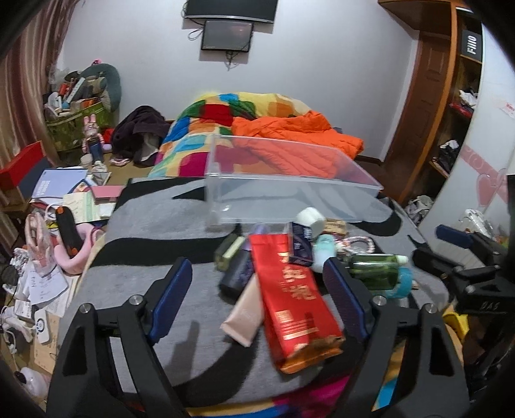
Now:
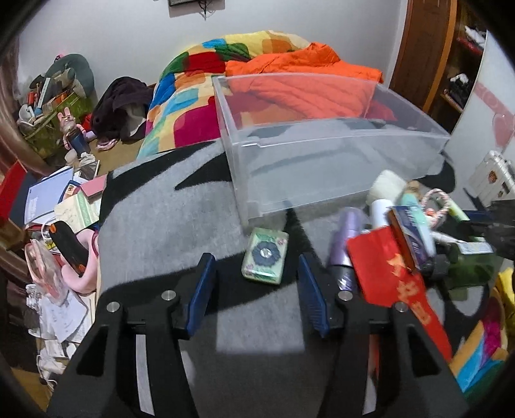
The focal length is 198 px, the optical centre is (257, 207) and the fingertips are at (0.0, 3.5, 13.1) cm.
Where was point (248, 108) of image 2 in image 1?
[241, 161]
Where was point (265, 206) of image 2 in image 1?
[223, 219]
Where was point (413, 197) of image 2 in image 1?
[337, 231]
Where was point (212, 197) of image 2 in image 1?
[193, 208]
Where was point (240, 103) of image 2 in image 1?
[235, 156]
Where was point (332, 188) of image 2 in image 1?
[274, 218]
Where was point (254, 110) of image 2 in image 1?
[245, 163]
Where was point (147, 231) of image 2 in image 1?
[147, 216]
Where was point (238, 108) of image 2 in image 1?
[233, 159]
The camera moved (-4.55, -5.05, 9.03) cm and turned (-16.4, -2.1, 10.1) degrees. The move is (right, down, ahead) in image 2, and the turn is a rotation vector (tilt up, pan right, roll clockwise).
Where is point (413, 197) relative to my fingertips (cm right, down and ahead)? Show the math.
Match in image 1: (337, 231)
Lens distortion: too large to triangulate
Estimated depth ~ 14.6 cm
Right of the camera ~ 14.8 cm
Down from the camera ~ -1.0 cm
Offset = (right, down, depth) - fingertips = (14.8, -1.0, 14.6) - (0.0, 3.5, 13.1) = (14.8, -4.5, 1.5) cm
If I closed now, would that point be between the fingertips? no
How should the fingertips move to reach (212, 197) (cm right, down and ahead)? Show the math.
Match in image 1: (193, 208)
Lens distortion: small
With the camera's turn undone = (193, 208) rotated by (16.4, 2.1, -10.1) degrees = (195, 162)
Shift in y = 162 - 197 = -35 px
Pixels from centre = 162 - 207 = -45 px
Depth = (focal length * move down - pixels from centre * move ahead) / shift = (198 * (-5.05) - (-45) * 9.03) / (-35) = (-999.9 - (-406.35)) / (-35) = -593.55 / (-35) = 17.0 cm
Right of the camera = (x - centre x) * depth / focal length = (212 - 257) * 17.0 / 198 = -3.9 cm
Down from the camera = (y - centre y) * depth / focal length = (197 - 207) * 17.0 / 198 = -0.9 cm
Offset = (right, down, depth) - fingertips = (-3.9, -0.9, 17.0) - (0.0, 3.5, 13.1) = (-3.9, -4.4, 3.9) cm
If I closed now, would that point be between the fingertips? no
